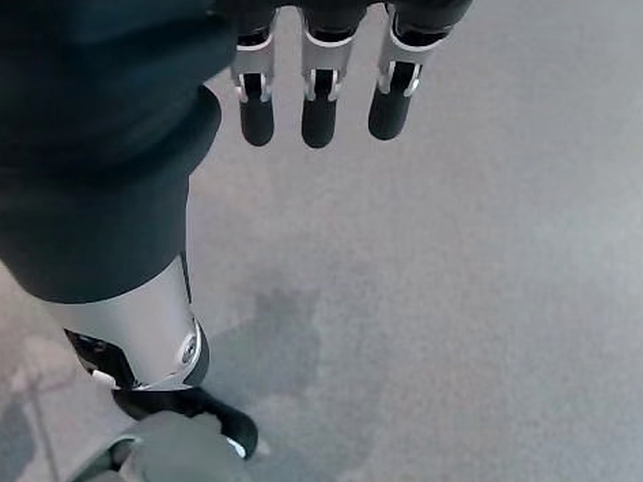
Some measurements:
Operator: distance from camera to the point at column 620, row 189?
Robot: 70.0cm
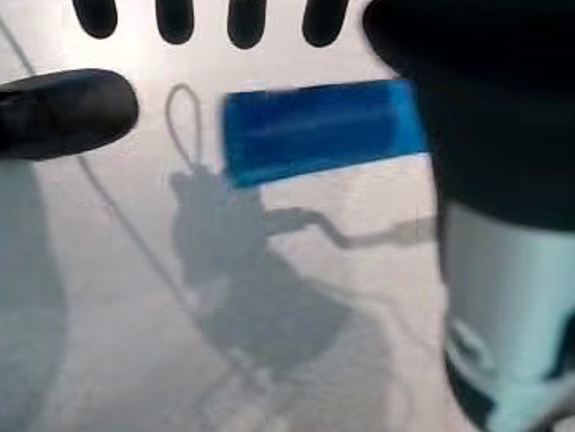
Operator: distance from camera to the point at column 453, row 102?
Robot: 10.3cm
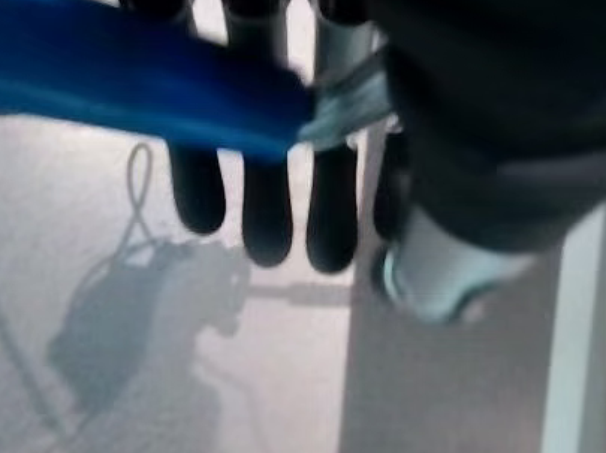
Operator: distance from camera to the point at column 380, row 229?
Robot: 12.8cm
